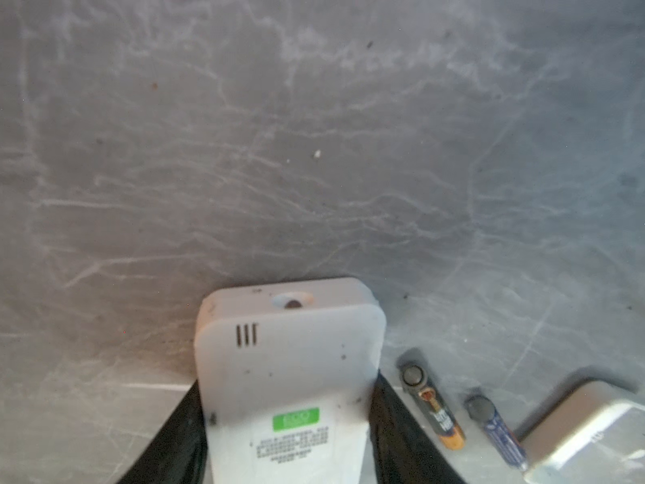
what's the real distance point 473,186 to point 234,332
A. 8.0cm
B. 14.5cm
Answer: A
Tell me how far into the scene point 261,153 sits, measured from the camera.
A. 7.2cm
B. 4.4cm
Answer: A
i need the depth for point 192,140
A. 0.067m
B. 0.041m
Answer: A
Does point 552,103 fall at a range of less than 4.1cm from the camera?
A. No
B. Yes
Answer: A
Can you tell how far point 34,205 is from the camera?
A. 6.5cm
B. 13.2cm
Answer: A
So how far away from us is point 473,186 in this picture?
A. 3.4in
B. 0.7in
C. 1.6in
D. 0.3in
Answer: A
